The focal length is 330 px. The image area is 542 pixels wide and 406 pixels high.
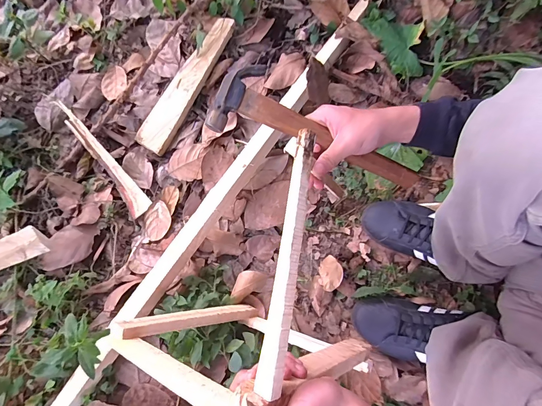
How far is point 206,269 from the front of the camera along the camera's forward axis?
25.50 inches

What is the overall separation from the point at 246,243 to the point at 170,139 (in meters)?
0.292

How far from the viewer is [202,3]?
2.355 ft

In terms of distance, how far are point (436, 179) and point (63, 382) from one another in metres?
0.770

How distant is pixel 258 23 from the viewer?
29.24 inches

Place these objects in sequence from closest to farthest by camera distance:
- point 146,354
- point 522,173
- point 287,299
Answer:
point 522,173
point 287,299
point 146,354

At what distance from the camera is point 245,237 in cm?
66.8

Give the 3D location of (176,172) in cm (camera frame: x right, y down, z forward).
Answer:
(-20.1, -6.5, 69.6)

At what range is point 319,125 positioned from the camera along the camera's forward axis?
410 millimetres

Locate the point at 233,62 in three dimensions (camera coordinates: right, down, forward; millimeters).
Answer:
(-87, -324, 751)

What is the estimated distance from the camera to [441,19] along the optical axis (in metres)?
0.617

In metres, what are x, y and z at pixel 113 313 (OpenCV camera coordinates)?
(-0.288, 0.203, 0.599)

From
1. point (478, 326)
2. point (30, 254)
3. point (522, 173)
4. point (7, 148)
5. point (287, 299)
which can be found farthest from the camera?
point (7, 148)

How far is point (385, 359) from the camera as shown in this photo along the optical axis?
0.580 m

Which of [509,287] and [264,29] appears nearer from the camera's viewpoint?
[509,287]

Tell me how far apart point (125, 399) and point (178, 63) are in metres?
0.700

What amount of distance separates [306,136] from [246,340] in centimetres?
40.2

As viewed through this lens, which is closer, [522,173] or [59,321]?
[522,173]

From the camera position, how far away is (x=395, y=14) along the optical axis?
2.264ft

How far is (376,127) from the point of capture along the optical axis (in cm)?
39.0

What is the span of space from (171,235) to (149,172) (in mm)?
156

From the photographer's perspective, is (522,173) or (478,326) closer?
(522,173)

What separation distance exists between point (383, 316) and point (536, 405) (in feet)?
1.243
